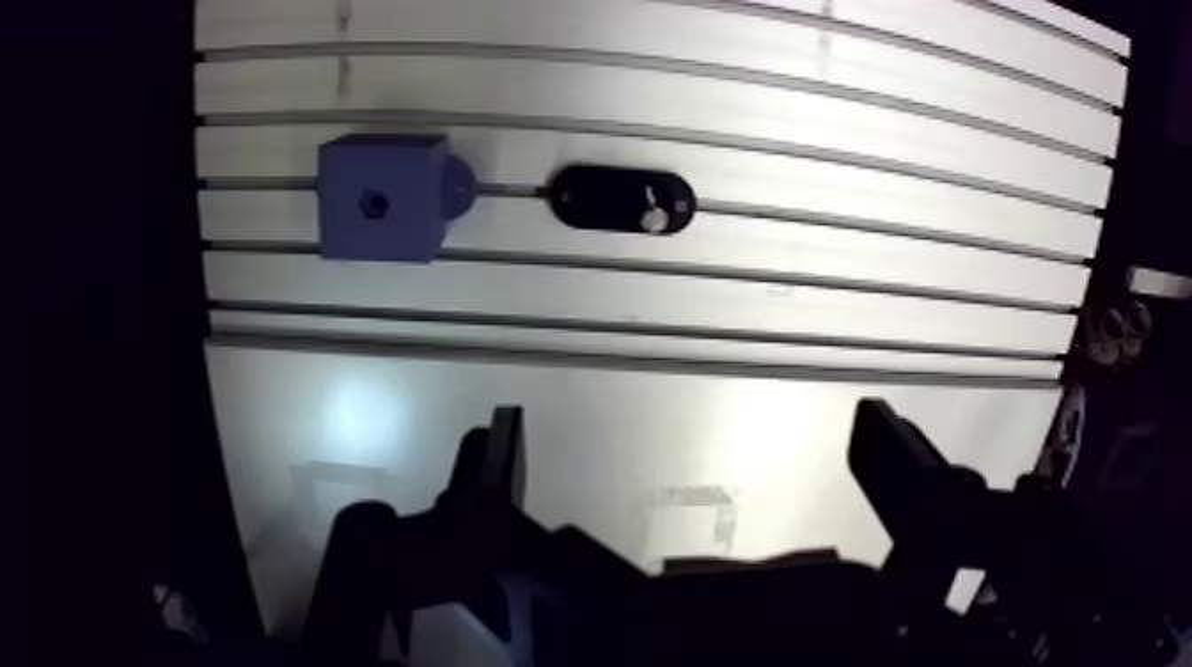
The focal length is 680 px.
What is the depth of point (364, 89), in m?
0.444
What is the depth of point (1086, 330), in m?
1.552
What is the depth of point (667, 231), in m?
0.483
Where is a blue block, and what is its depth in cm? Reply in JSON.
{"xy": [380, 194], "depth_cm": 41.4}
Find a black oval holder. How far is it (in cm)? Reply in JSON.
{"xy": [618, 197], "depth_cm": 47.1}
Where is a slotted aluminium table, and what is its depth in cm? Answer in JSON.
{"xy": [800, 284], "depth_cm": 51.6}
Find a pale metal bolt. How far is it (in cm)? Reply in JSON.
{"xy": [653, 215], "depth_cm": 43.4}
